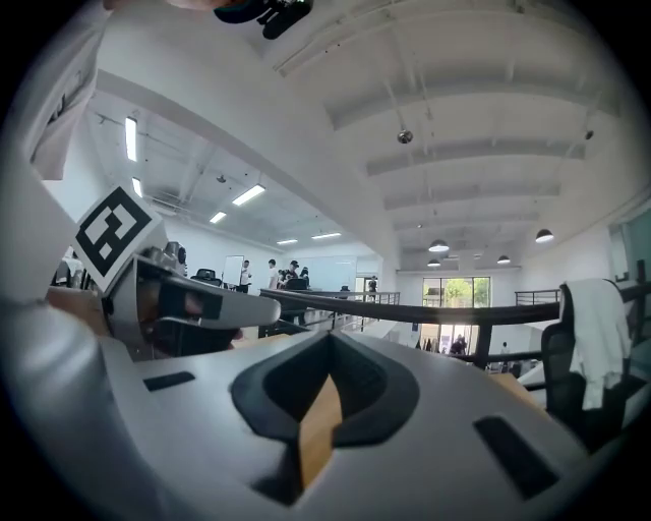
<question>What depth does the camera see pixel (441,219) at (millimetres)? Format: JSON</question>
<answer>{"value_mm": 4312}</answer>
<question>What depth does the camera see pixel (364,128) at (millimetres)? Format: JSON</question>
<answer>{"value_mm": 2186}</answer>
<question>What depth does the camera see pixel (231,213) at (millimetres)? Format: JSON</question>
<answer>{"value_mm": 5423}</answer>
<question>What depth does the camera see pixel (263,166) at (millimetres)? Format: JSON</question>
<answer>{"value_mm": 1361}</answer>
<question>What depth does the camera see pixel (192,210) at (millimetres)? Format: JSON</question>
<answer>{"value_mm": 4543}</answer>
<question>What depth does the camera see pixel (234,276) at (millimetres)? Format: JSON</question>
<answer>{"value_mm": 4219}</answer>
